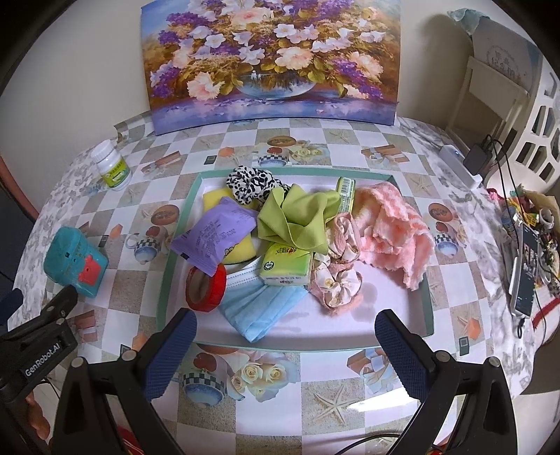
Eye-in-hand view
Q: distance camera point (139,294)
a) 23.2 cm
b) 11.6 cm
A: a)
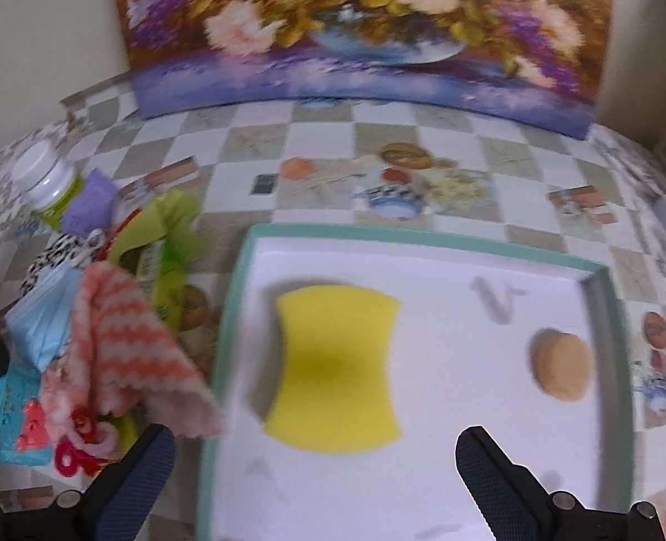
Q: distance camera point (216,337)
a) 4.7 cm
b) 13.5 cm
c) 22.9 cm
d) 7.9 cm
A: c)
